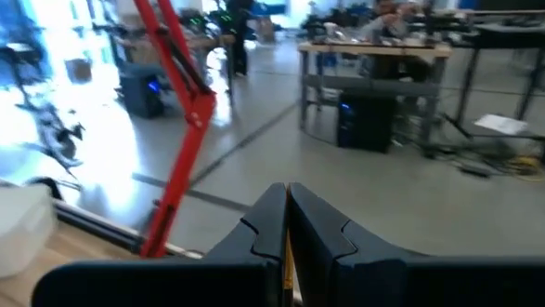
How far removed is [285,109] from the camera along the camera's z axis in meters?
3.59

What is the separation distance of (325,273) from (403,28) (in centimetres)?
306.7

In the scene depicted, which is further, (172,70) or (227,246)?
(172,70)

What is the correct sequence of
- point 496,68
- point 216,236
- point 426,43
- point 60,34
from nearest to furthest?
point 216,236, point 426,43, point 60,34, point 496,68

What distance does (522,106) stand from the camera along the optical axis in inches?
103.85

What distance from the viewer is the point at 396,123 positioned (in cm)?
267.4

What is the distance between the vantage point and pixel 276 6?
4691 mm

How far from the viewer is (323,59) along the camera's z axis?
9.178 ft

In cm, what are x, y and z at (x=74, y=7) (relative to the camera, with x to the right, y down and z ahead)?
(-276.5, -203.0, 404.5)

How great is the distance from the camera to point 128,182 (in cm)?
223.5

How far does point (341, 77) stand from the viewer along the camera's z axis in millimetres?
2660

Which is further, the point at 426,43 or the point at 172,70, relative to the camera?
the point at 426,43

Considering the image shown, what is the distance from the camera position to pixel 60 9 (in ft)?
12.93

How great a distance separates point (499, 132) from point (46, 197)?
3059mm

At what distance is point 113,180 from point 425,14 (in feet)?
9.58

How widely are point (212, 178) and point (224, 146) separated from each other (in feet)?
1.75

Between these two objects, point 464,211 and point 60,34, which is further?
point 60,34

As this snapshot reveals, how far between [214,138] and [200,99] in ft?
8.55

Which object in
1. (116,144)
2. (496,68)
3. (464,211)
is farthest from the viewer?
(496,68)

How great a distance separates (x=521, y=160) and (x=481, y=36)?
101.2 cm

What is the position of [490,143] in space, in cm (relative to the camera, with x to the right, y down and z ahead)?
(190.2, -8.6, 265.9)

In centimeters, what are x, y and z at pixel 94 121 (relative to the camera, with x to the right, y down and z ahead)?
(-205.6, -36.9, 339.2)

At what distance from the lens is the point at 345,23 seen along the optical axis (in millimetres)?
2780
